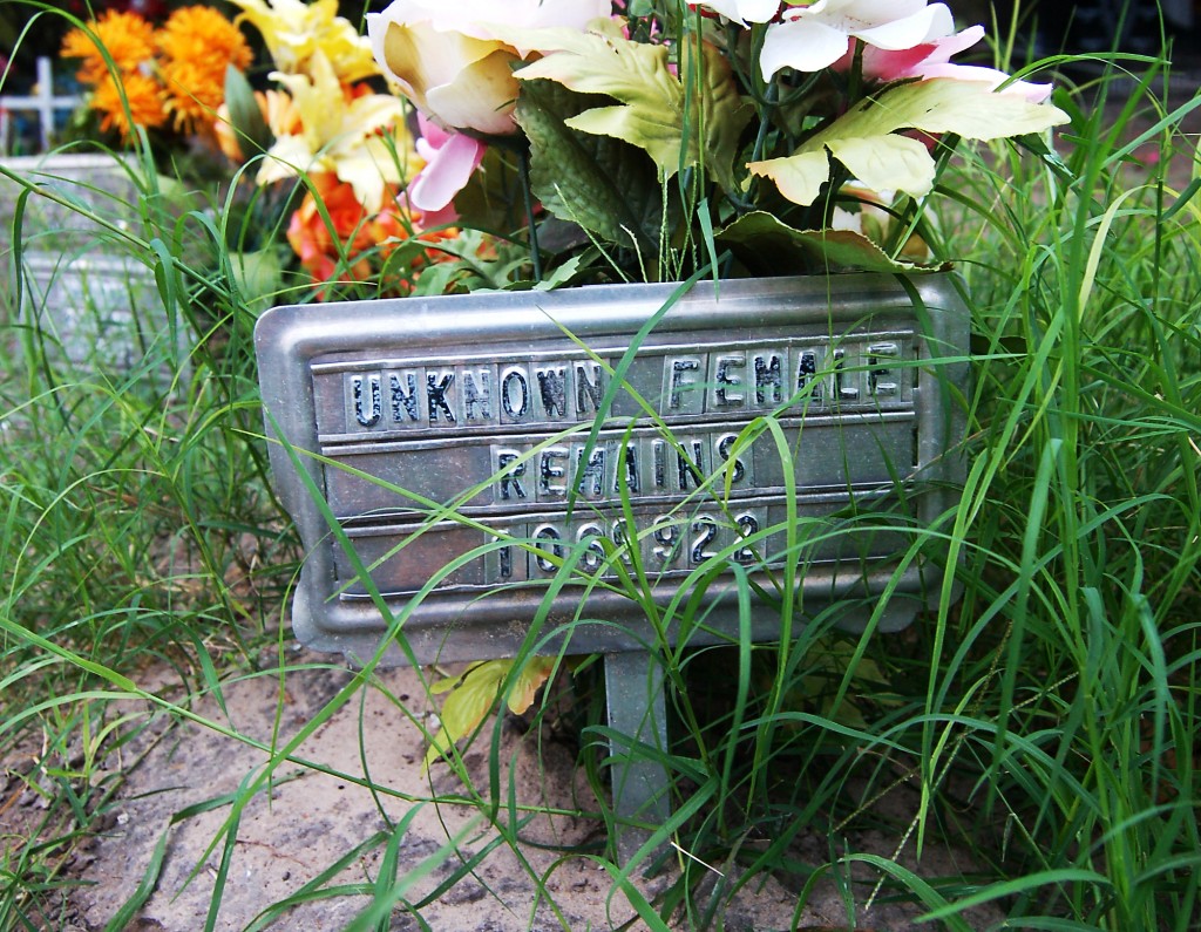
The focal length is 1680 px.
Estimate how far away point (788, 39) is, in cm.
40.5
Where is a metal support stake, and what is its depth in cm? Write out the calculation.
Pixel: (631, 730)
Endpoints: (633, 651), (633, 855)
Span in the image = 855 - 651 = 204 px
True span ≈ 5.5 cm
Depth = focal length × true span / span in the image = 1680 × 5.5 / 204 = 45.3 cm
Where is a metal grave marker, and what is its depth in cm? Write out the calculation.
Pixel: (611, 462)
Endpoints: (280, 491), (957, 429)
Span in the image = √((957 - 280)² + (491 - 429)²) = 680 px
True span ≈ 17.3 cm
Depth = focal length × true span / span in the image = 1680 × 17.3 / 680 = 42.7 cm
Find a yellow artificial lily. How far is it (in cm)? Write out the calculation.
Pixel: (343, 136)
Endpoints: (271, 79), (414, 172)
Span in the image = √((414 - 271)² + (172 - 79)²) = 171 px
True span ≈ 7.1 cm
Depth = focal length × true span / span in the image = 1680 × 7.1 / 171 = 69.8 cm
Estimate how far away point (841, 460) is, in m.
0.435
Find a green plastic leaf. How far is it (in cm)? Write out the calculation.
Pixel: (902, 152)
Endpoints: (751, 172), (1056, 107)
Span in the image = √((1056 - 751)² + (172 - 107)²) = 312 px
True span ≈ 7.6 cm
Depth = focal length × true span / span in the image = 1680 × 7.6 / 312 = 40.9 cm
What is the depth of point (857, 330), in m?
0.427
